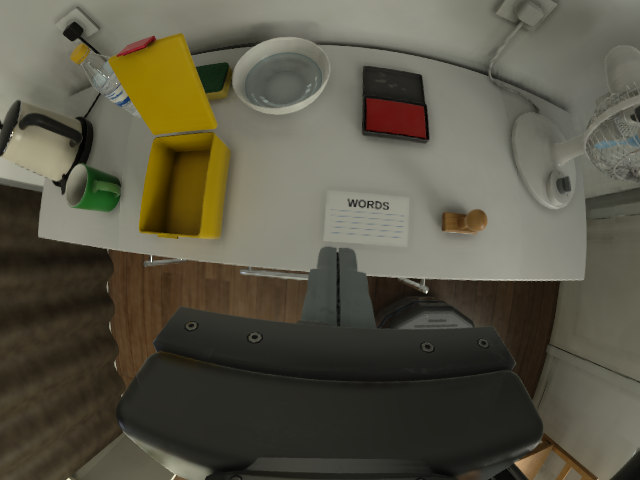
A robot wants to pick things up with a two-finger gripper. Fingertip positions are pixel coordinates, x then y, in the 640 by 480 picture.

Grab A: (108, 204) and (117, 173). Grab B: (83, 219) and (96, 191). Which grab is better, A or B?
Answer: A

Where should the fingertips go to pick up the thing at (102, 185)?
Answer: [[90, 213], [101, 166]]

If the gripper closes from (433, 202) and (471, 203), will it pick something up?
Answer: No

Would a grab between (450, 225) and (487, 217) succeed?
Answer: Yes

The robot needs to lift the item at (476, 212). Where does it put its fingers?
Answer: [[466, 204], [472, 239]]

